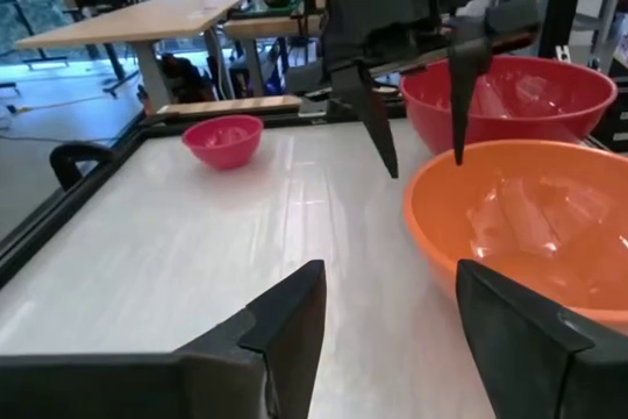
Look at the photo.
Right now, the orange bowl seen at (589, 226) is 301 mm from the gripper tips.
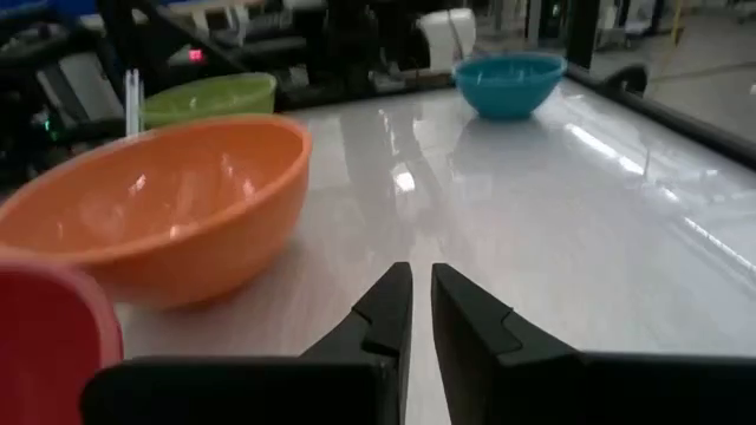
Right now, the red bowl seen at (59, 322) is 175 mm from the gripper tips.
